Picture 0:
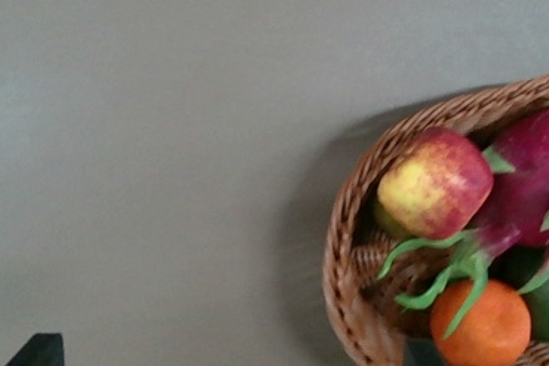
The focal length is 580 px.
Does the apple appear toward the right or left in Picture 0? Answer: right
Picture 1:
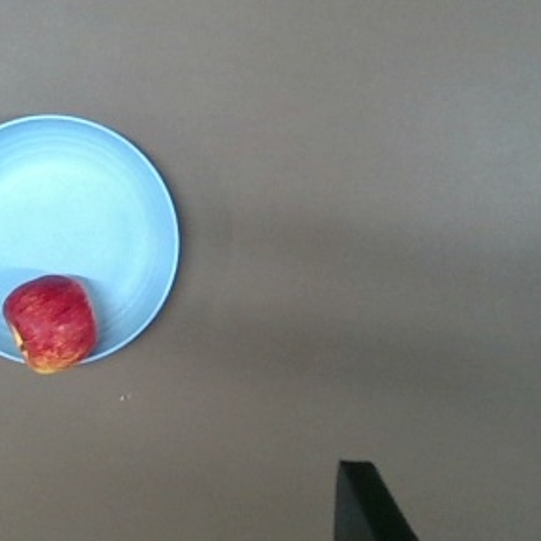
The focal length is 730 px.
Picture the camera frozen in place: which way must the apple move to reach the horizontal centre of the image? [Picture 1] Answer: right
